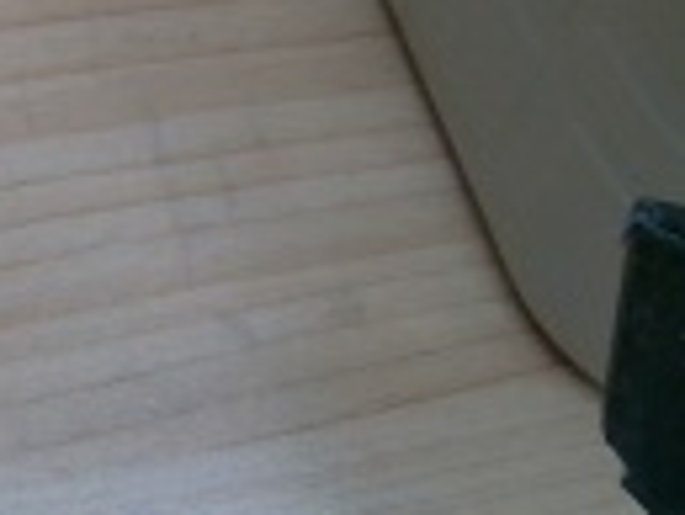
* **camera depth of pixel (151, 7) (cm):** 19.3
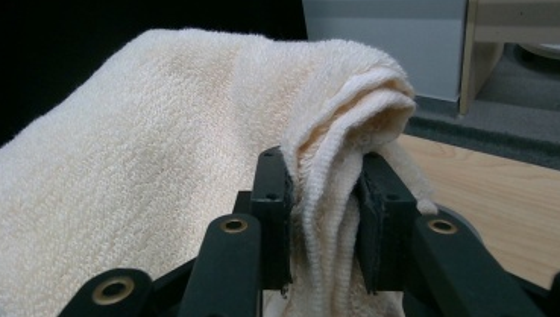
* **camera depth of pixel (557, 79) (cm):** 135.8
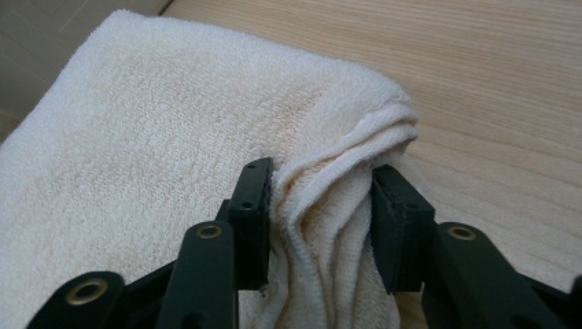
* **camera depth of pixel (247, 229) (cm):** 6.9
